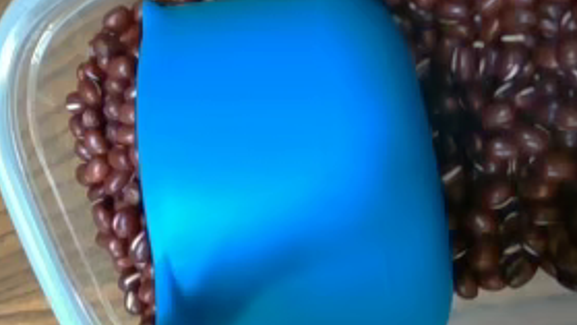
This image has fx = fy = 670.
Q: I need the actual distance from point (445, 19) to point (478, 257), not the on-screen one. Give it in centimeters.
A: 5.1
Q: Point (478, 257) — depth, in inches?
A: 6.0
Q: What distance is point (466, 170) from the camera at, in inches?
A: 5.9
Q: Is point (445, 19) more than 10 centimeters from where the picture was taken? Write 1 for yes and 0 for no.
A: 1
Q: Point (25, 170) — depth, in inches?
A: 6.1
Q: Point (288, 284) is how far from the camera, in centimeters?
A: 11.1
